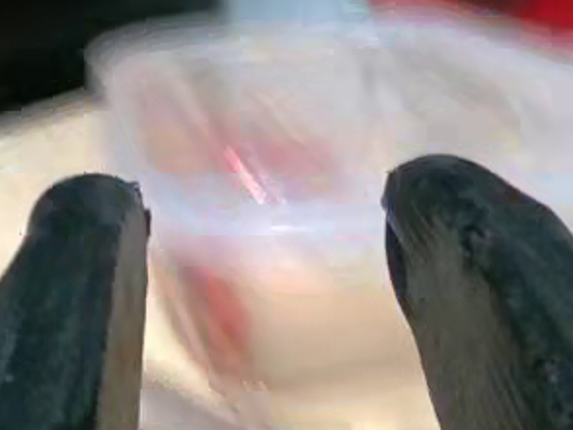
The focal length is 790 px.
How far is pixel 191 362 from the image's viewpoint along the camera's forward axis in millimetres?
185

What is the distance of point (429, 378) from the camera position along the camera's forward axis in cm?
8.8

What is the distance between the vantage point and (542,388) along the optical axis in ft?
0.211

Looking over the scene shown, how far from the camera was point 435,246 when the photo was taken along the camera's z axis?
8.3 centimetres

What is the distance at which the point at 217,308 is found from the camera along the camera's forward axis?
18.7 cm

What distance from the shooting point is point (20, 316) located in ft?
0.210

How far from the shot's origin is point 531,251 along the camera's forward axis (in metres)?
0.073

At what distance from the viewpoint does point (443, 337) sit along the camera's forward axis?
8.2cm

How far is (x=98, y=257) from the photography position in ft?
0.233
